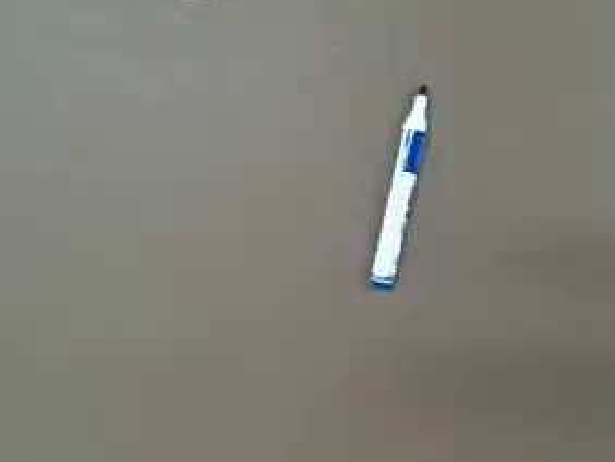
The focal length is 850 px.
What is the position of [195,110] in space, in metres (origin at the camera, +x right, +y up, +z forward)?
(-0.072, 0.079, 0.566)

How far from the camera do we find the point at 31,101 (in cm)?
57.3

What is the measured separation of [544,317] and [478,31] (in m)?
0.196

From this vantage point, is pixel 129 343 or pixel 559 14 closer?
pixel 559 14

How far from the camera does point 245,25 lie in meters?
0.558

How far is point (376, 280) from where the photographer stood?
55.8 cm

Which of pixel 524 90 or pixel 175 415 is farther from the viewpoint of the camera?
pixel 175 415

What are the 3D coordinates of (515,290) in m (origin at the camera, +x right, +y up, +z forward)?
(0.141, -0.040, 0.562)

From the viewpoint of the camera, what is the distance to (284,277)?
0.572m

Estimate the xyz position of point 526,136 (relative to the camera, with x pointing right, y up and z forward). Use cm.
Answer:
(14.5, 6.3, 55.1)

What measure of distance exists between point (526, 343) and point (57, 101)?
1.150 feet

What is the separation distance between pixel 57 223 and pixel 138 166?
66 millimetres

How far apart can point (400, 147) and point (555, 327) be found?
6.38 inches

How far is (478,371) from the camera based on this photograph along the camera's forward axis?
569 millimetres

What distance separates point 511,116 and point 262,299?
0.206 metres

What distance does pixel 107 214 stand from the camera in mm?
576

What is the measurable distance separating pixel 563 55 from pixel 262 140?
205 mm

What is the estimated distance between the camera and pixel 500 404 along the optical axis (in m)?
0.570

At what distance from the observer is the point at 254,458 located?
23.04 inches

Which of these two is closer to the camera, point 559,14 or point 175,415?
point 559,14

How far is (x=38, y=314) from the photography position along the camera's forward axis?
23.09 inches
